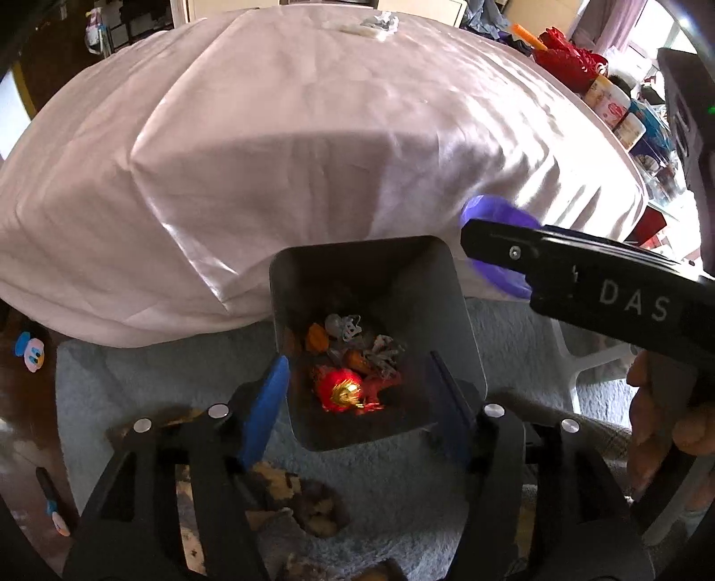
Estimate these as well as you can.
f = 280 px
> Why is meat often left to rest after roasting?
Resting lets the juices settle back into the meat so that fewer run out when it is cut.
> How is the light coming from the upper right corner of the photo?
Very bright and overexposed
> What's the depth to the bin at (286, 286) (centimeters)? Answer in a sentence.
The bin at (286, 286) sits about 27.7cm away.
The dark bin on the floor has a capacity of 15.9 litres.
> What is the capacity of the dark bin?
15.9 litres
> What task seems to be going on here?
Someone seems to be using a hand-held gripper to put small items into a dark bin or take them out.
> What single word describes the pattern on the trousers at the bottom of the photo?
Camouflage
